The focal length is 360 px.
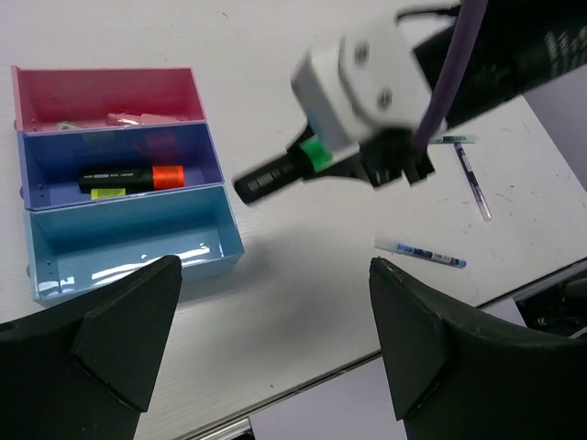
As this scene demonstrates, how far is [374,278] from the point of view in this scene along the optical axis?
0.140 m

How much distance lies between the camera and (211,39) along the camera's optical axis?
520 millimetres

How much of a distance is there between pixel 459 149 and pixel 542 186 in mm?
183

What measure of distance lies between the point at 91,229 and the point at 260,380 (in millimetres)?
222

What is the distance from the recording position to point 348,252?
0.453 meters

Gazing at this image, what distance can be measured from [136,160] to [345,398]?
341 mm

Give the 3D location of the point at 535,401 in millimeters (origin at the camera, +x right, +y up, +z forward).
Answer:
(38, -27, 54)

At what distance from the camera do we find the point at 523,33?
7.16 inches

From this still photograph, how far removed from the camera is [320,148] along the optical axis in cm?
29.7

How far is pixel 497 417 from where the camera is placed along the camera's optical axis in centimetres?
6.2

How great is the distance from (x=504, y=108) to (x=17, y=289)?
0.821 meters

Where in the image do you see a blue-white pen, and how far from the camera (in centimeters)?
[420,252], 48.4 centimeters

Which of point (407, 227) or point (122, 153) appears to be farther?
point (407, 227)

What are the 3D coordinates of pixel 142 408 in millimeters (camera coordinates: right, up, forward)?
(-45, -58, 113)

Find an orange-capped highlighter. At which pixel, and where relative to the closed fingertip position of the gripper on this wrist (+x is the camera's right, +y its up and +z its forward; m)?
[133,176], offset (-0.158, 0.067, 0.233)

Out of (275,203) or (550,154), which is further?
(550,154)

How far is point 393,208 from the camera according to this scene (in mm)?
506

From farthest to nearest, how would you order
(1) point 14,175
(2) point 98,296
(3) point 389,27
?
(1) point 14,175, (3) point 389,27, (2) point 98,296

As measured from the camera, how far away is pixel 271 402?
14.14 inches
